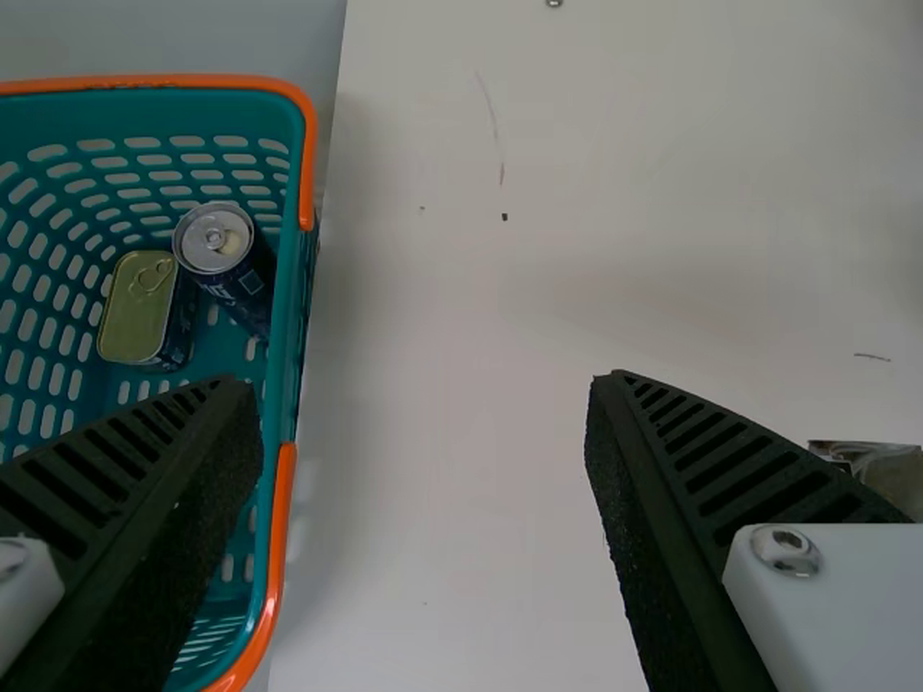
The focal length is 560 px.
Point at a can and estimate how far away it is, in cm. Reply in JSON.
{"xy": [219, 245], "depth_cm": 37.0}
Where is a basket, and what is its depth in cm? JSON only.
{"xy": [107, 157], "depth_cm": 42.8}
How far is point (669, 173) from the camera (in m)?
0.41
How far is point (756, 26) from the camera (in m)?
0.45
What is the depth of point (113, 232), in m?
0.49
